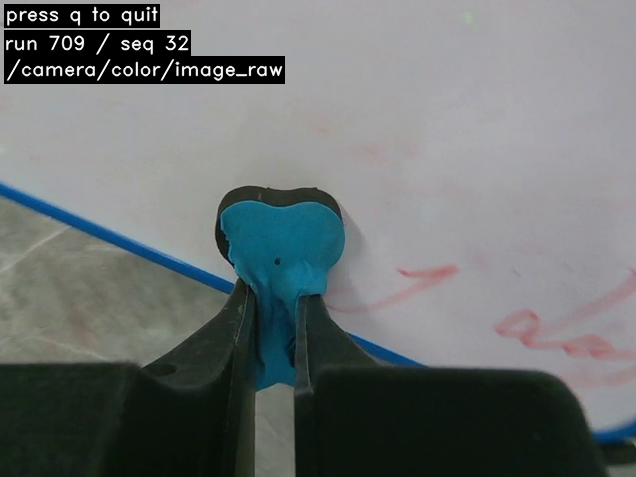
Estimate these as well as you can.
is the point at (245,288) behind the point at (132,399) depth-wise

Yes

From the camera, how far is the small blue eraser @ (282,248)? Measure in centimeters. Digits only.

12.3

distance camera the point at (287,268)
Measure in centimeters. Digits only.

12.5

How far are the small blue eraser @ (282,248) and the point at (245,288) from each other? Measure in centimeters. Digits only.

1.8

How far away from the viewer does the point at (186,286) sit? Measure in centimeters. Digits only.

26.3

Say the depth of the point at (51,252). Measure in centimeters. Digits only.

25.3

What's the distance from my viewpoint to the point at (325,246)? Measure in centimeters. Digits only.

12.5

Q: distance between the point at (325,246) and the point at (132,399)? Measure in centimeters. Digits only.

8.8

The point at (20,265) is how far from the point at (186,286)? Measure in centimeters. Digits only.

10.0

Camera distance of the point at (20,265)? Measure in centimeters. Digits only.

25.0

